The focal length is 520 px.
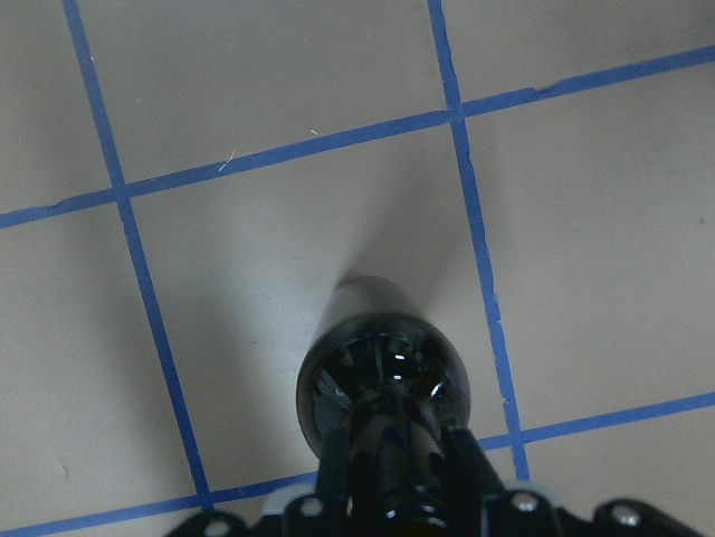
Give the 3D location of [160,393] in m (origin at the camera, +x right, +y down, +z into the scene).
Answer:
(-0.153, 0.096, 0.388)

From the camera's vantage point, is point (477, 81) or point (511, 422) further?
point (511, 422)

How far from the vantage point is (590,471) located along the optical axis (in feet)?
1.267

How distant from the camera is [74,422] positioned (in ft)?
1.290

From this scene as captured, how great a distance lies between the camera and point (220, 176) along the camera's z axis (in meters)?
0.363

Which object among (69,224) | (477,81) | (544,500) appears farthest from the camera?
(69,224)

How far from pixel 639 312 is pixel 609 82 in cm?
16.2

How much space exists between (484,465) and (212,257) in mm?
282

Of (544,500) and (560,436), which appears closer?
(544,500)

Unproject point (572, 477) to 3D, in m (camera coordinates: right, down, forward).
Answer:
(0.157, 0.159, 0.387)

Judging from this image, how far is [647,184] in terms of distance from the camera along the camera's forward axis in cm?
35.5

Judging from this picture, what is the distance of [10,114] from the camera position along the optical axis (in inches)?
14.25

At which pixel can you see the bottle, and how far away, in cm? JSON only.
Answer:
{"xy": [385, 393], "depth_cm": 19.6}

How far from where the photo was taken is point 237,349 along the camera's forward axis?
381 mm

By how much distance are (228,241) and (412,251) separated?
13.2 cm

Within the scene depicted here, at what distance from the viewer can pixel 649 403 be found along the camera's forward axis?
1.238 ft

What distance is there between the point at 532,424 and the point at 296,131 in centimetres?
27.2

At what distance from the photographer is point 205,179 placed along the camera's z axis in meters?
0.364
